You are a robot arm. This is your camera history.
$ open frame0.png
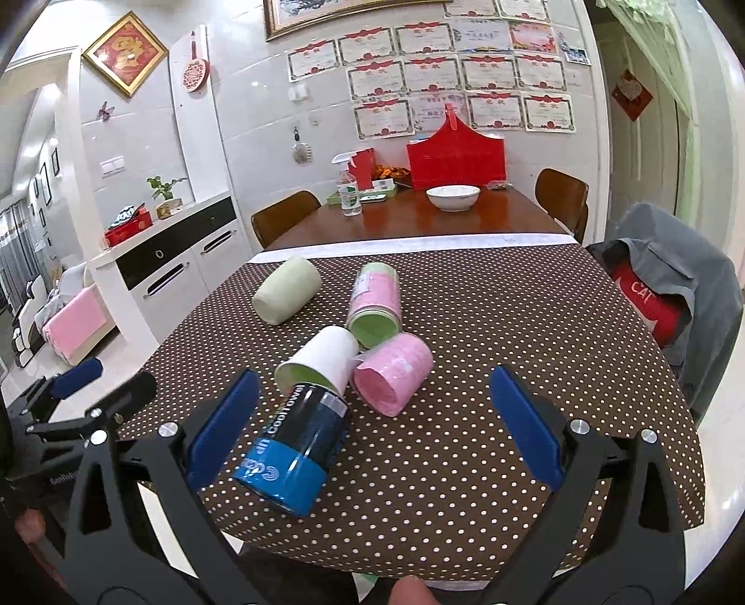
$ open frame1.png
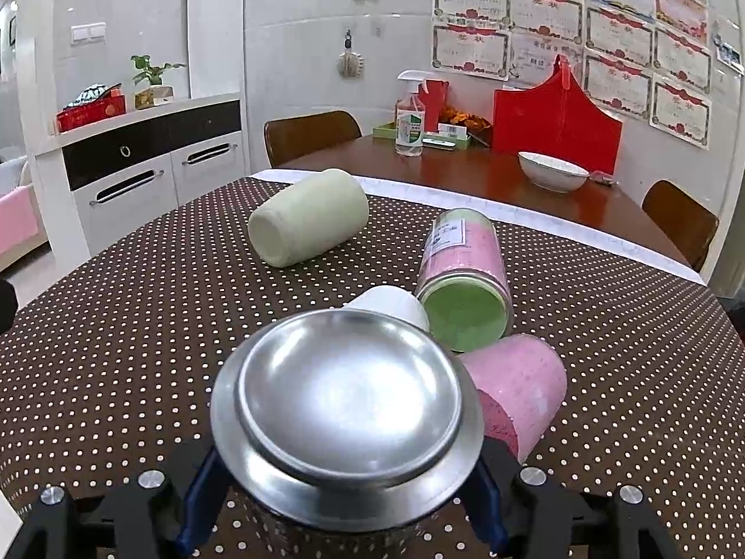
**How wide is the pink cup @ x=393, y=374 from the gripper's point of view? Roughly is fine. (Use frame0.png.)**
6 cm

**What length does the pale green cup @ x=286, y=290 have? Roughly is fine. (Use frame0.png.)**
12 cm

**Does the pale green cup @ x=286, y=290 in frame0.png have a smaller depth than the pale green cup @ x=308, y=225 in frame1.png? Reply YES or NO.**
NO

